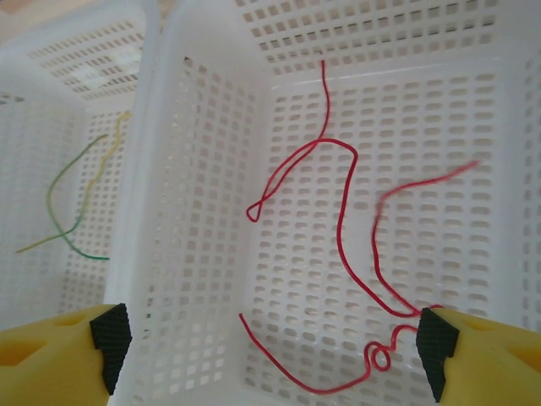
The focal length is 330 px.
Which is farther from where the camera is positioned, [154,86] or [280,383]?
[280,383]

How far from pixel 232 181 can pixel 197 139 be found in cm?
4.9

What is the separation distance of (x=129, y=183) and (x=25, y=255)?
0.258 metres

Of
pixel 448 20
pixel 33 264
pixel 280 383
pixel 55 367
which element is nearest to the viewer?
pixel 55 367

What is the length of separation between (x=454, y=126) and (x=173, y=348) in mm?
256

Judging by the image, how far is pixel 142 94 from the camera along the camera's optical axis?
0.242 meters

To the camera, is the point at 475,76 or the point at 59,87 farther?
the point at 59,87

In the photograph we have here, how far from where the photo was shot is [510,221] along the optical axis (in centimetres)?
20.2

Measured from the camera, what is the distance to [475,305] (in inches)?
8.28

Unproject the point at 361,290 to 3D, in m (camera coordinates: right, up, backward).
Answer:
(0.068, -0.064, -0.244)

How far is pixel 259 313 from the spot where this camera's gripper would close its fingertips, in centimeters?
19.4

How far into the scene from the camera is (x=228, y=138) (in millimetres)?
282

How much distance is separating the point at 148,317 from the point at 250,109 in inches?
7.43

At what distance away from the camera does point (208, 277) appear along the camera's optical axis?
0.875 feet

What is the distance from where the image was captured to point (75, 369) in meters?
0.071

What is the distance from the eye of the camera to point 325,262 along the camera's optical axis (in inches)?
10.21

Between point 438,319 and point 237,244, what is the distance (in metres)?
0.216

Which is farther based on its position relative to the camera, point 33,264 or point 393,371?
point 33,264

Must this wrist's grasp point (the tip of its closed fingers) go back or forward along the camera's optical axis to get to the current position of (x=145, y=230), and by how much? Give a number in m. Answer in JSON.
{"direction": "forward", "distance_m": 0.130}

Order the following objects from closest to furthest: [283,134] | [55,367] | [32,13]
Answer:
1. [55,367]
2. [283,134]
3. [32,13]

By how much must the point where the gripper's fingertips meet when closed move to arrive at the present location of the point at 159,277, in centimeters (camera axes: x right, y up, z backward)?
(-7.8, -1.9, -13.8)

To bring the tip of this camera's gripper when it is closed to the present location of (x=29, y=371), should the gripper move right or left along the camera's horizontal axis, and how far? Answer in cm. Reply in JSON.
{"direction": "left", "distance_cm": 4.5}

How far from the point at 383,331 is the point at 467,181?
0.119 meters

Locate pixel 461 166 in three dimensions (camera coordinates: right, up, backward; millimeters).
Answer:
(132, 25, -226)

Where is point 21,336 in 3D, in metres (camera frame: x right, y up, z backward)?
(-0.055, -0.029, -0.073)

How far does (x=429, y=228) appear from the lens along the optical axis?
0.229 metres

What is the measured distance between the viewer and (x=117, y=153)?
396 mm
